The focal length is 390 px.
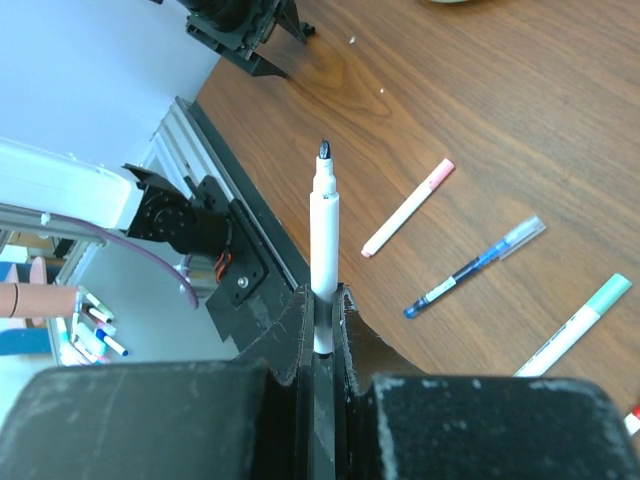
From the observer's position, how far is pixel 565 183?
0.31 meters

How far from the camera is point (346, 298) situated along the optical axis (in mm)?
129

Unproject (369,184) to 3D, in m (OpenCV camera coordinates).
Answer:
(0.044, -0.066, 0.419)

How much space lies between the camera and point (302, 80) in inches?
19.84

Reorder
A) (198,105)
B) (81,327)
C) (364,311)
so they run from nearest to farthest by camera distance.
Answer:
(364,311), (198,105), (81,327)

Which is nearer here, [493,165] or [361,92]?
[493,165]

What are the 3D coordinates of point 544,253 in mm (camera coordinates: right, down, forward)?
(172, 6, 311)

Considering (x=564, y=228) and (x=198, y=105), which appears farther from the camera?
(x=198, y=105)

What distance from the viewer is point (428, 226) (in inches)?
14.69

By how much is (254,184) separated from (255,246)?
0.290ft

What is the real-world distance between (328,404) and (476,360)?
0.528ft

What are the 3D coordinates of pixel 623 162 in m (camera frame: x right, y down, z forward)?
(0.219, -0.062, 0.288)

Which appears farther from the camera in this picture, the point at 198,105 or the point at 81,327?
the point at 81,327

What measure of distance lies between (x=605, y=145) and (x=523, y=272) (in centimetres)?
11.3

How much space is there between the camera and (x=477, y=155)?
354 mm

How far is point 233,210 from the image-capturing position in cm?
53.7

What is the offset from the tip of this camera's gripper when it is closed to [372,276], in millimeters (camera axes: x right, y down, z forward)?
(47, 13, 252)

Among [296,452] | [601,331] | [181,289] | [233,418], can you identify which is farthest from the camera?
[181,289]

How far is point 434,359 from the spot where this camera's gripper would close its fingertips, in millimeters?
239

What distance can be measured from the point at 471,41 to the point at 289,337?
0.38m

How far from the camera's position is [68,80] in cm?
57.1

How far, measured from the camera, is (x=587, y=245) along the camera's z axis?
294 millimetres

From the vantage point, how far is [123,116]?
2.129 feet

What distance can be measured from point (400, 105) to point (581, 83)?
16.2 cm

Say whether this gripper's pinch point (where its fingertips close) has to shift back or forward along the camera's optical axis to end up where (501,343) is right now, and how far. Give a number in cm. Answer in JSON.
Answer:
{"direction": "forward", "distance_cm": 17.1}

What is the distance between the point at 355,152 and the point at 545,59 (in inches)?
7.69

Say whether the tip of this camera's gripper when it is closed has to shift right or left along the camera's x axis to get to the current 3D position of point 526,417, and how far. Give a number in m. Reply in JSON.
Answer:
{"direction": "right", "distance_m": 0.018}
